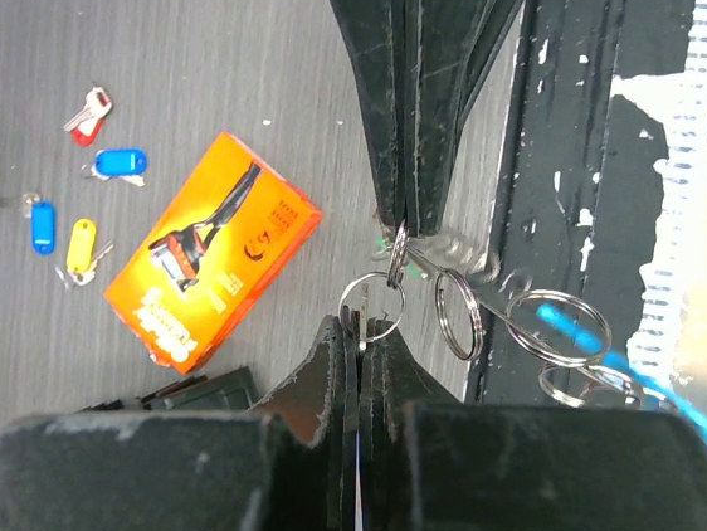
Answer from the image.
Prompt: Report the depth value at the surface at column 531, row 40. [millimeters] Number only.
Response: 356

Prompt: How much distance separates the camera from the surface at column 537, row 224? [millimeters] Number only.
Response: 361

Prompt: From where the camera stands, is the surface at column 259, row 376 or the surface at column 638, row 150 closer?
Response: surface at column 638, row 150

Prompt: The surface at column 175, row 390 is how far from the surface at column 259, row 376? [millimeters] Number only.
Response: 70

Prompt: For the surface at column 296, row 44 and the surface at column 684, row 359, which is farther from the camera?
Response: surface at column 296, row 44

